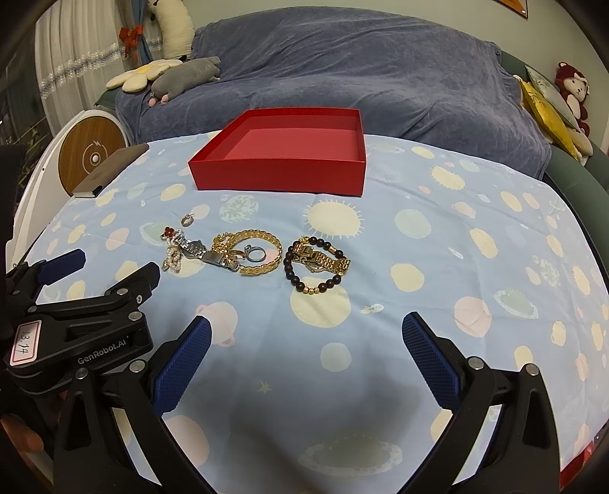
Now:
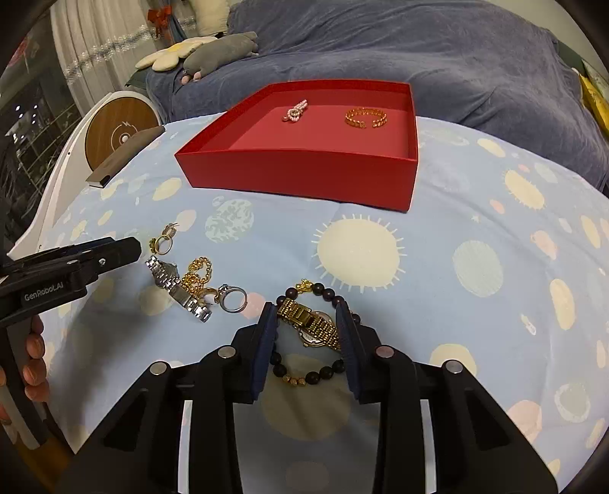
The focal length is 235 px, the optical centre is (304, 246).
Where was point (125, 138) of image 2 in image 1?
[95, 157]
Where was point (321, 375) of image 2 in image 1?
[327, 285]
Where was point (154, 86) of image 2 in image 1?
[123, 106]
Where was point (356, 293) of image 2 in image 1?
[337, 239]
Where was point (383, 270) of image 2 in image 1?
[351, 227]
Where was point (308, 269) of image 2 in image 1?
[304, 231]
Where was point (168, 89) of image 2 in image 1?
[136, 111]
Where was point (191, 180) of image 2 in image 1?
[198, 183]
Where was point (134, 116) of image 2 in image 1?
[103, 136]
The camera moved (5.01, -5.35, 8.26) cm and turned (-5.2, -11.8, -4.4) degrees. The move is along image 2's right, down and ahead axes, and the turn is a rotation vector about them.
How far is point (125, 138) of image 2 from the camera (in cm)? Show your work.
Same point in image 1: (95, 157)
Lens distortion: too large to triangulate
Estimated depth: about 79.5 cm
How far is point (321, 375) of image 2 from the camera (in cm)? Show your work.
Same point in image 1: (327, 285)
Lens distortion: too large to triangulate
Estimated depth: about 11.6 cm
